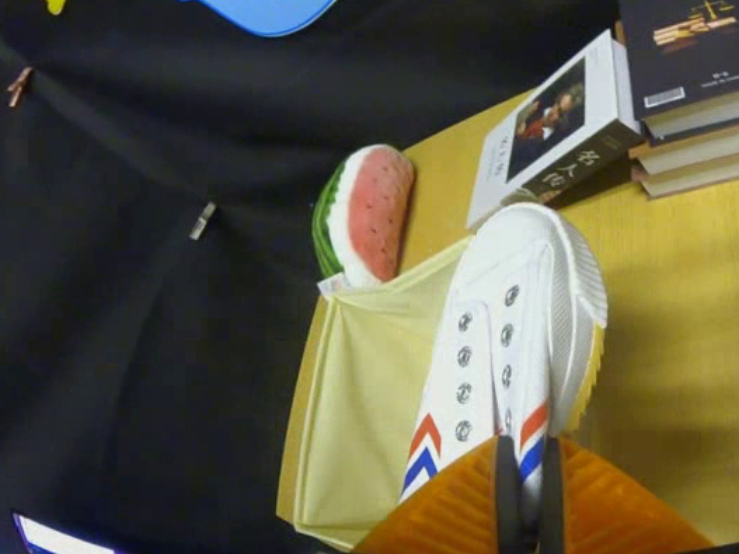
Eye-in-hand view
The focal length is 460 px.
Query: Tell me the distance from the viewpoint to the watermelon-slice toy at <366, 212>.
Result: 69.8 cm.
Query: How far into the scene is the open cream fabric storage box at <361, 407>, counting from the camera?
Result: 43.3 cm.
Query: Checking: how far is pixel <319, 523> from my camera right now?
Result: 36.4 cm.
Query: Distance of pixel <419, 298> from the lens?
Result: 41.0 cm.
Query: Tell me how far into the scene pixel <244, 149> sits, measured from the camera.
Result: 109.6 cm.
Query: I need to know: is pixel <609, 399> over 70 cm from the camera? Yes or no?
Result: No.
